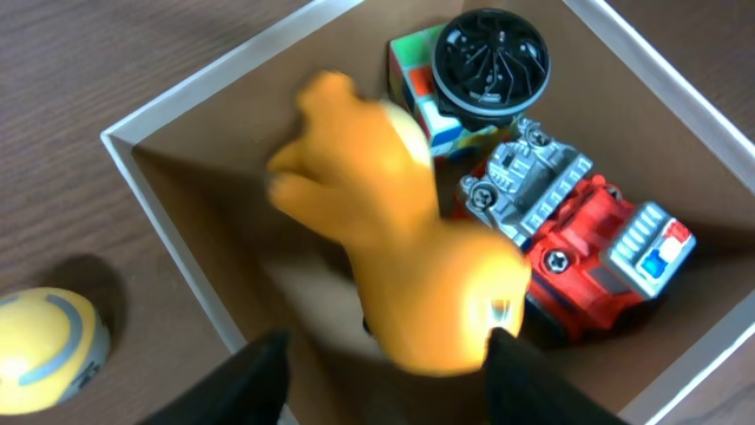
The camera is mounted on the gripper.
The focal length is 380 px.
Can you say whether the orange toy at (x=441, y=270) must move left to come in line with the gripper, which is not moving? Answer: Yes
Locate the yellow ball at (x=53, y=332) first; is the orange toy at (x=441, y=270) on its left or right side in the image? Answer: Right
Moving the gripper 6 centimetres ahead, are its fingertips carried past the orange toy at (x=441, y=270)? Answer: Yes
